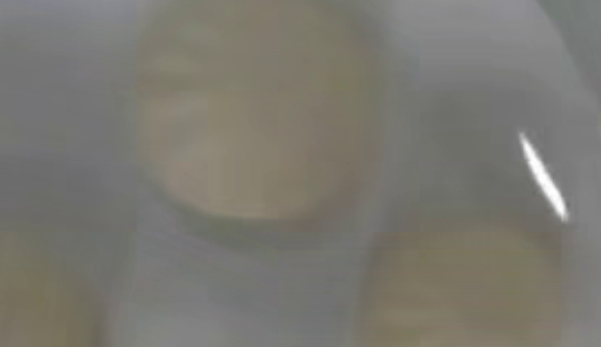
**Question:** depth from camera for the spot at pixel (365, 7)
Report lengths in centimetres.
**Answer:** 26.2

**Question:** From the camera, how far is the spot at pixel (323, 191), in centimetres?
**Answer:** 26.4

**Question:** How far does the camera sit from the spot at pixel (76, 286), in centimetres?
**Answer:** 24.6

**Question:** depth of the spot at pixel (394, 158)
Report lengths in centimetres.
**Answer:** 26.9

